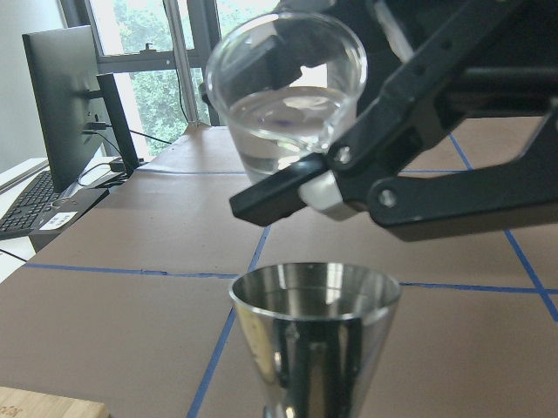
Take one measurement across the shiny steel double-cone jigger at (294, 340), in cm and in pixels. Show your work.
Real size: about 6.3 cm
Edge pixels: (246, 340), (385, 340)
Size in the image = 385 - 246 = 139 px
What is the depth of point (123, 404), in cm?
42.9
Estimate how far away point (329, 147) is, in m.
0.132
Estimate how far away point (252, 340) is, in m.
0.176
